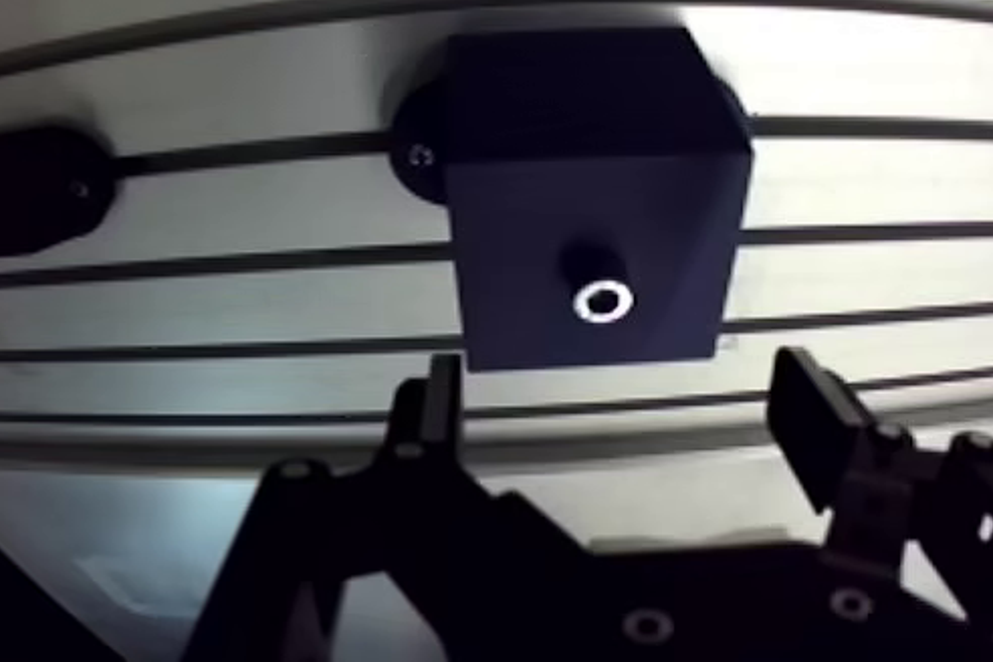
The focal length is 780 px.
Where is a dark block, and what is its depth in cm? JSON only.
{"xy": [600, 152], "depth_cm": 17.9}
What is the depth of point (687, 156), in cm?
17.7
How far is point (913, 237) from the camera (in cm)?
28.6
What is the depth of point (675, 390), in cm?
34.8
